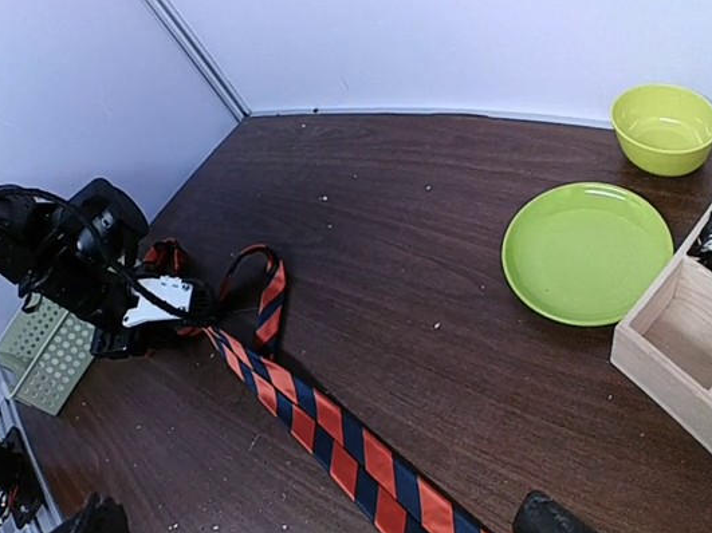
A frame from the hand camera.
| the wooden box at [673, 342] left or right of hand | Right |
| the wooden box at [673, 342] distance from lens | 26 cm |
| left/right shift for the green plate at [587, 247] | Right by 23 cm |
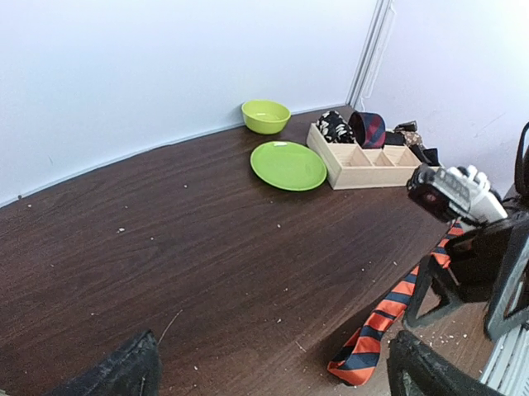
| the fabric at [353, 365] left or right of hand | Right |
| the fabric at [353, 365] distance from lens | 25 cm |
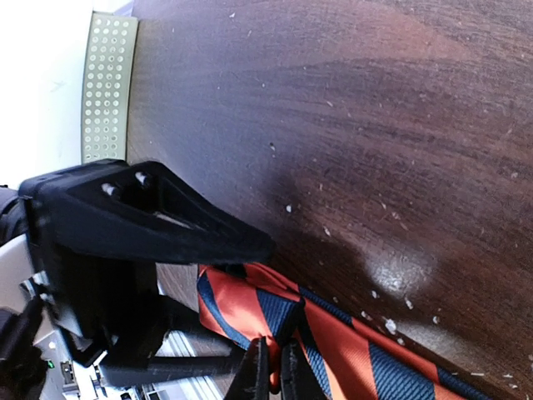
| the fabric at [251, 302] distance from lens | 10 cm |
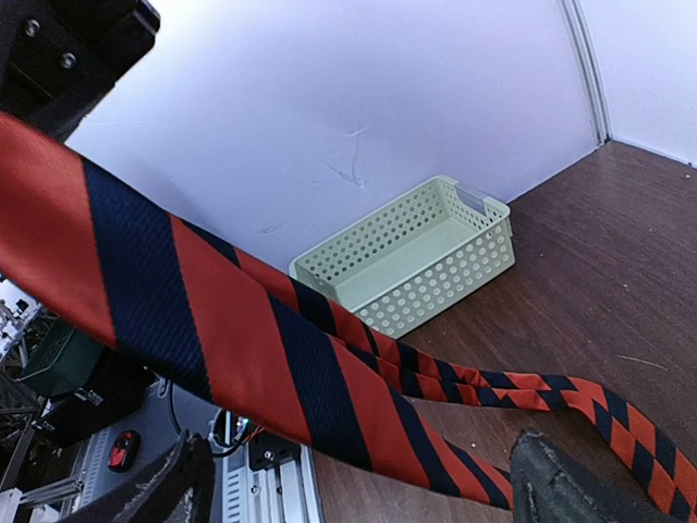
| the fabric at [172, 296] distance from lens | 8 cm |
